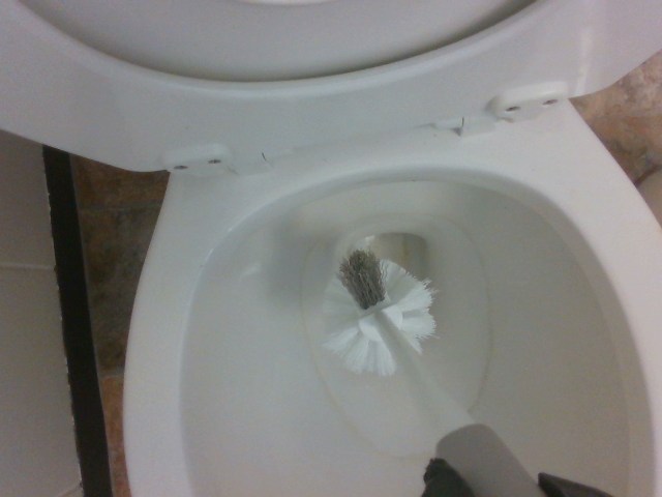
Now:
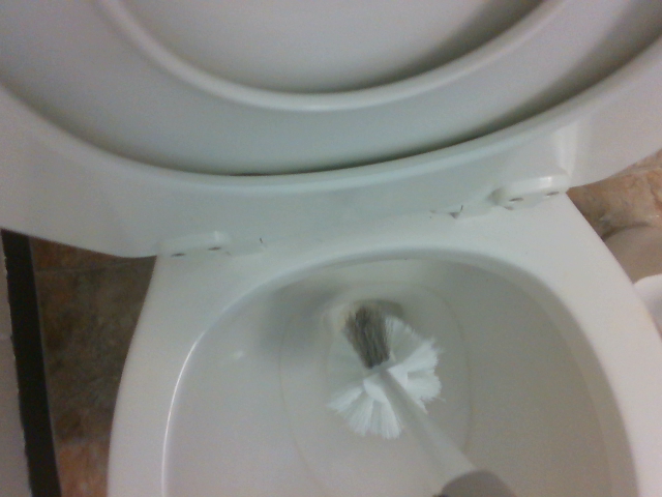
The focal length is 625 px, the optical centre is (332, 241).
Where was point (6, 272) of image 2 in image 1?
[50, 208]
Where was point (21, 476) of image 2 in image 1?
[66, 400]
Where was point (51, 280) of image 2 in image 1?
[93, 217]
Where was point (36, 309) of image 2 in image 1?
[80, 244]
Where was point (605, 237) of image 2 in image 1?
[646, 176]
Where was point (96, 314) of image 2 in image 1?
[136, 250]
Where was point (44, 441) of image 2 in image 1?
[89, 369]
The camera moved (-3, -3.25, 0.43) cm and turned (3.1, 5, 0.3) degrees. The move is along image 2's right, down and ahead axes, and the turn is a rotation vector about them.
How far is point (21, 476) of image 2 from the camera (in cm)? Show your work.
Same point in image 1: (66, 400)
Lens distortion: small
With the camera's turn undone = (66, 400) rotated by (-3.1, -5, -0.3) degrees = (-5, 446)
Disparity in y = 446 − 476 = -30 px
Pixels from centre = 446 − 241 = 205 px
Depth = (focal length × move down − pixels from centre × move ahead) / disparity = (625 × (-3.25) − 205 × 0.43) / (-30) = (-2031.25 − 88.15) / (-30) = -2119.4 / (-30) = 70.6 cm
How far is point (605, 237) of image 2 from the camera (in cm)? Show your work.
Same point in image 1: (646, 176)
Lens distortion: small
With the camera's turn undone = (646, 176) rotated by (-3.1, -5, -0.3) degrees = (579, 210)
Disparity in y = 210 − 237 = -27 px
Pixels from centre = 210 − 241 = -31 px
Depth = (focal length × move down − pixels from centre × move ahead) / disparity = (625 × (-3.25) − (-31) × 0.43) / (-27) = (-2031.25 − (-13.33)) / (-27) = -2017.92 / (-27) = 74.7 cm
